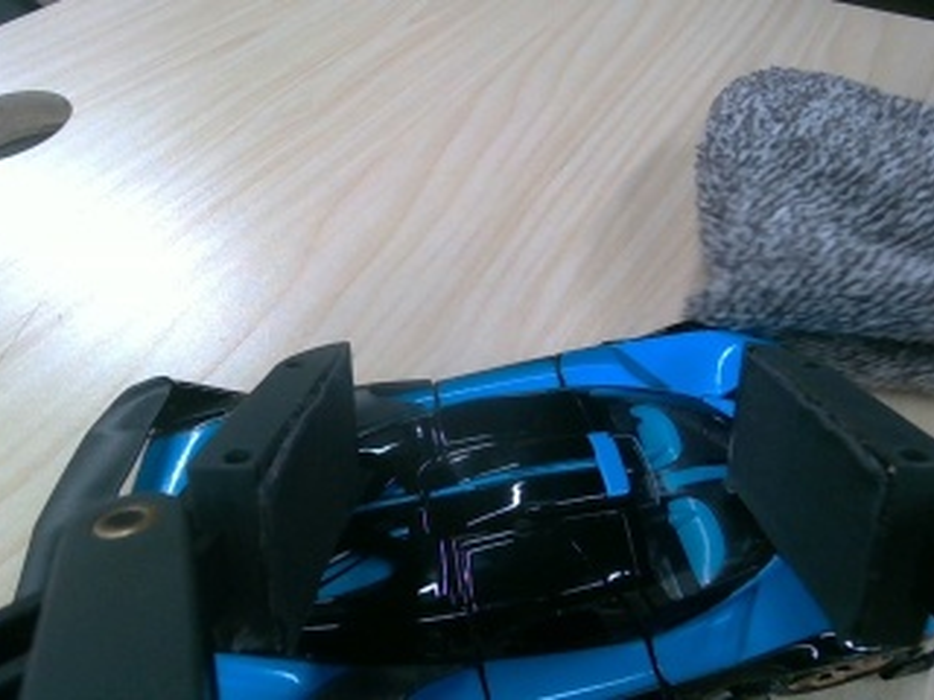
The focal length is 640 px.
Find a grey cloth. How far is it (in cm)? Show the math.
Pixel: (903, 217)
Edges: (891, 385), (916, 100)
Apparent size = sqrt((916 - 891)^2 + (385 - 100)^2) = 286 px
Real size ≈ 6.2 cm
Depth = focal length * real size / apparent size = 640 * 6.2 / 286 = 13.9 cm
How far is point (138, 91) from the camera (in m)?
0.249
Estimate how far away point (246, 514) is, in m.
0.064
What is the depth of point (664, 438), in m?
0.098
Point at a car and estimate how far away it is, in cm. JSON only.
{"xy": [556, 564], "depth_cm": 8.3}
